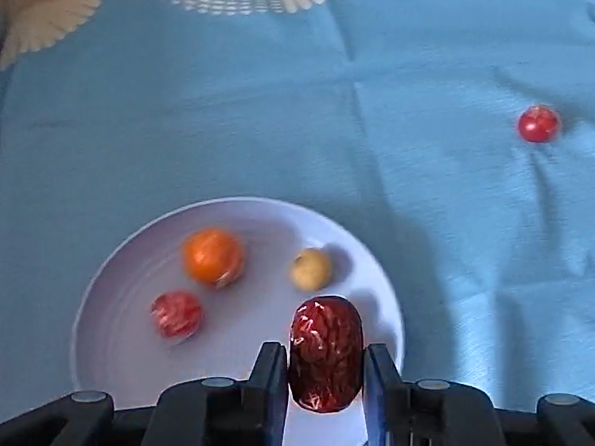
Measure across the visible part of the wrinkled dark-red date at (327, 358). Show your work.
Physical size: about 3.1 cm
Edge pixels: (327, 296), (327, 413)
Size in the image = 413 - 296 = 117 px
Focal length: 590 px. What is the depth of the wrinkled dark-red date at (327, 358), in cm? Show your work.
Distance = focal length * physical size / size in the image = 590 * 3.1 / 117 = 15.6 cm
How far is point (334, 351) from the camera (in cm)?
14.7
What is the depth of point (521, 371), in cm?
34.4
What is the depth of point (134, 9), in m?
0.560
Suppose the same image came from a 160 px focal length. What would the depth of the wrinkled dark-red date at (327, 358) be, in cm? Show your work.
Distance = focal length * physical size / size in the image = 160 * 3.1 / 117 = 4.2 cm
